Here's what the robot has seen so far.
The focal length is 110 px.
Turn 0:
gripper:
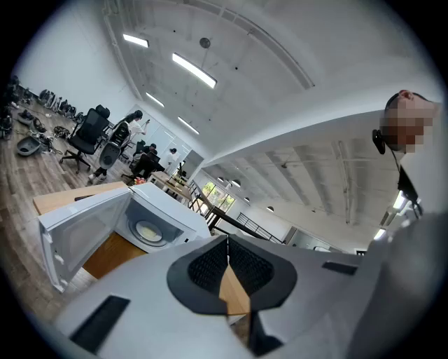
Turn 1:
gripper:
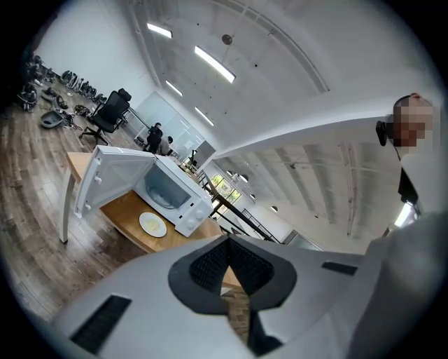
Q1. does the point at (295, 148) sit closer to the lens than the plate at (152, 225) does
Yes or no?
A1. No

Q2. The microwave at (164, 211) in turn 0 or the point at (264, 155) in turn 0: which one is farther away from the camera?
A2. The point at (264, 155) in turn 0 is farther.

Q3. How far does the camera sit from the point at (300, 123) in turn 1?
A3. That's 1.14 m.

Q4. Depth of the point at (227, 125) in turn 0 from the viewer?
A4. The depth is 3.91 m.

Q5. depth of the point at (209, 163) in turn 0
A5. Approximately 4.84 m.

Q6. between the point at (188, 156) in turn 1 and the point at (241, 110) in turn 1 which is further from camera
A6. It would be the point at (188, 156) in turn 1.

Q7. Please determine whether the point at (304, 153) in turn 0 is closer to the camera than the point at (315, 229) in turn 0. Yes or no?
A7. Yes

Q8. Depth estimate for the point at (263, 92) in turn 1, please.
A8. Roughly 2.22 m.

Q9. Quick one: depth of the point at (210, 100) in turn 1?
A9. Maybe 4.12 m.

